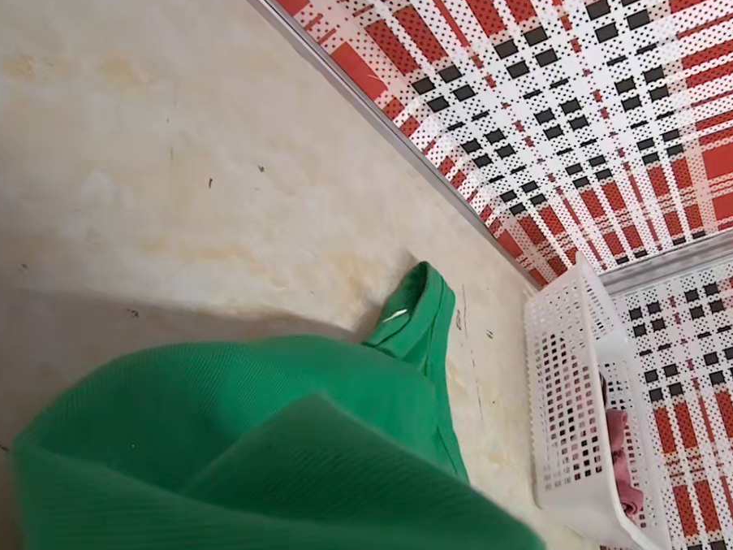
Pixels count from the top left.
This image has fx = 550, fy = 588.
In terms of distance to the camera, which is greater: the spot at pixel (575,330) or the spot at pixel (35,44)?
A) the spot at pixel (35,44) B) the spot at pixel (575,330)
B)

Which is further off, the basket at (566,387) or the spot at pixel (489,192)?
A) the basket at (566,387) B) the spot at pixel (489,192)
B)

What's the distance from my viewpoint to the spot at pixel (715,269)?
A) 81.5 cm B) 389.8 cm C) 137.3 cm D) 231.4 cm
A)

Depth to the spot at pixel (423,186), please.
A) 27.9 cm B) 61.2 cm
B)

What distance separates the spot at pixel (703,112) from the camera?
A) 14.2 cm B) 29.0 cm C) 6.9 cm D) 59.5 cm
D)

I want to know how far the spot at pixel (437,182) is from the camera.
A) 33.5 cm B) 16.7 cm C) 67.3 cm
C)

